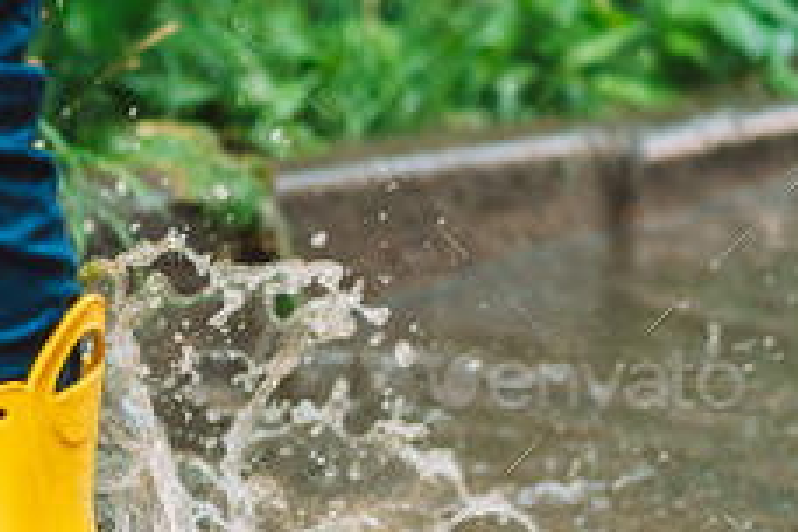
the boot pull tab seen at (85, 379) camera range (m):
1.21
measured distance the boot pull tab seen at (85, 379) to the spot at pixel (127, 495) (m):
0.22
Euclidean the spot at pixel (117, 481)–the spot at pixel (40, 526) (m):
0.23
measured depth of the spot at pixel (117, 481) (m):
1.43
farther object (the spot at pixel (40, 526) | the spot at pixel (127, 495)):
spot at pixel (127, 495)
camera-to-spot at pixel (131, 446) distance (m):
1.42
